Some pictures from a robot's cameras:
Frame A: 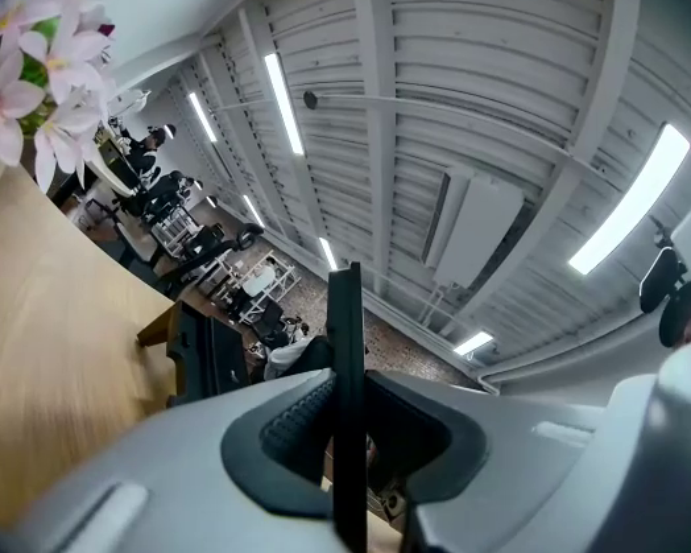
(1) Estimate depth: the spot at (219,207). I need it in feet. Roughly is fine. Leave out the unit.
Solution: 19
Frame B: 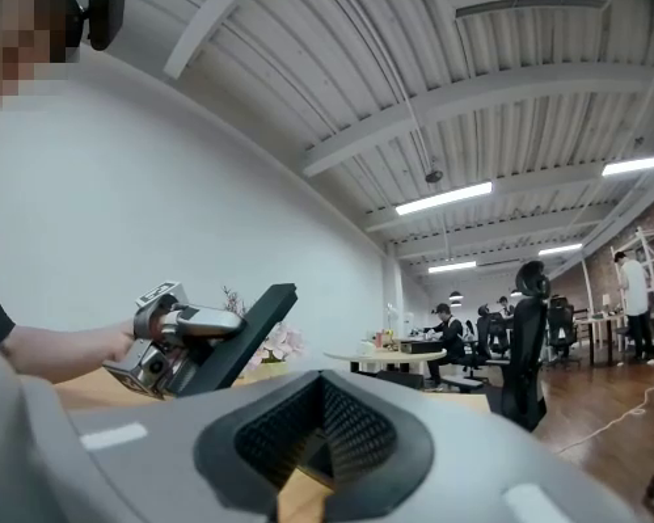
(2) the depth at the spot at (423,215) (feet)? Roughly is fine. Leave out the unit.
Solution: 11
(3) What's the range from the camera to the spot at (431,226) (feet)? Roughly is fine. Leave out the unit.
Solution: 13
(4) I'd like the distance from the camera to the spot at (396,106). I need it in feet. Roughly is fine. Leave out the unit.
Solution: 6
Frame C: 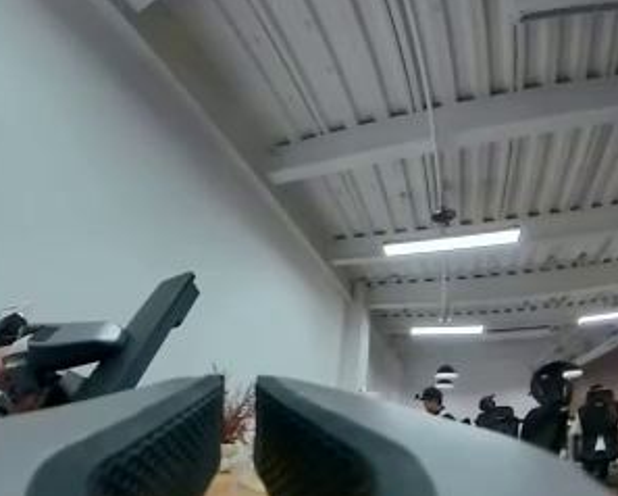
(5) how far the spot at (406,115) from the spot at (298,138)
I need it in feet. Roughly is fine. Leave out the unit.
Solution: 3
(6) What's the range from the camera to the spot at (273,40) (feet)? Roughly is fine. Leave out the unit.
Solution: 6
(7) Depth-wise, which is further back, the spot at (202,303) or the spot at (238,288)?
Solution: spot at (238,288)
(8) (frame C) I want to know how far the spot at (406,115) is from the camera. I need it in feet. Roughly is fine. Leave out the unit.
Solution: 8
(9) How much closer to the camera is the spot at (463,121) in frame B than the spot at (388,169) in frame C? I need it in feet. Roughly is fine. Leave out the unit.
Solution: 4
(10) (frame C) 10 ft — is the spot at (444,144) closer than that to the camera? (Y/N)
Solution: Y
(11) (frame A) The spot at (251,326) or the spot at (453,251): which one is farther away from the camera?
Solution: spot at (251,326)
